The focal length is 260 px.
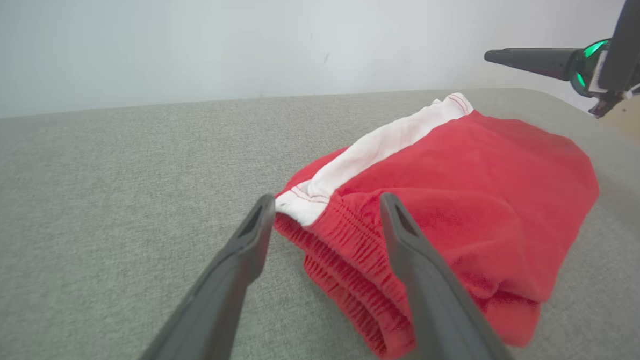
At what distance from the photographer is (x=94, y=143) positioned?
0.209 m

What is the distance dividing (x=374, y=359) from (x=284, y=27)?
0.453 m

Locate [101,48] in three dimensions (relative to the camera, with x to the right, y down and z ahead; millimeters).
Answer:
(-297, -180, 354)

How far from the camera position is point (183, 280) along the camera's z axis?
0.444 ft

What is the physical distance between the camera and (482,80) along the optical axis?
2.110 ft

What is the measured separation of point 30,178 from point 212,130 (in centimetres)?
13.1

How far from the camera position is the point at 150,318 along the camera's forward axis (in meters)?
0.120

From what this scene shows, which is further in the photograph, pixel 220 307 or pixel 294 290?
pixel 294 290

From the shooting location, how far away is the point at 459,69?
598mm

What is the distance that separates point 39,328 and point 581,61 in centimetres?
40.4

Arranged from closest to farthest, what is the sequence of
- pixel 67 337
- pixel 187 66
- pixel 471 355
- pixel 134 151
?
pixel 471 355, pixel 67 337, pixel 134 151, pixel 187 66

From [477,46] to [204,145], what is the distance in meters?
0.630

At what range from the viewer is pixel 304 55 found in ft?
1.510

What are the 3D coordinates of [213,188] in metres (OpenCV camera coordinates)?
(-0.076, 0.006, 0.186)

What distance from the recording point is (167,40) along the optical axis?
37.7 centimetres

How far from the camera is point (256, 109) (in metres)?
0.297

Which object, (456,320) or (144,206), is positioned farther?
(144,206)

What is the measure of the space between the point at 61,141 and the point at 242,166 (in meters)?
0.151

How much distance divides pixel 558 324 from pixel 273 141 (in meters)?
0.251

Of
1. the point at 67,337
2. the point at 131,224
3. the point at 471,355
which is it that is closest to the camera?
the point at 471,355

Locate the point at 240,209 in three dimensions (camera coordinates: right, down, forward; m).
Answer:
(-0.054, 0.020, 0.175)

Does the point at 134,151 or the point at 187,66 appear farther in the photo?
the point at 187,66

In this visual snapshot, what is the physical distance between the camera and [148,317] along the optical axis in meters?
0.120
